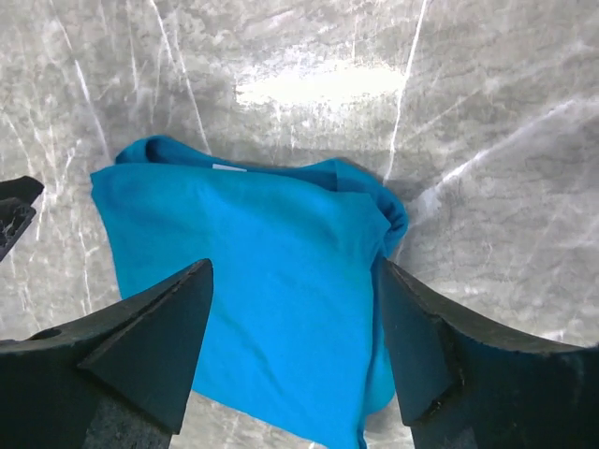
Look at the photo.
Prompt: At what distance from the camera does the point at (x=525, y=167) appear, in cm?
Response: ~18.4 cm

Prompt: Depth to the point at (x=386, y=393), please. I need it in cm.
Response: ~25.5 cm

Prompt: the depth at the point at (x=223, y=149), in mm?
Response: ~259 mm

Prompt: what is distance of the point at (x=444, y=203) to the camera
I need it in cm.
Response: ~20.7 cm

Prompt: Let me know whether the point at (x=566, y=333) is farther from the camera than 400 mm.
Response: no

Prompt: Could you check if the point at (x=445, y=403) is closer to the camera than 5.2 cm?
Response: no

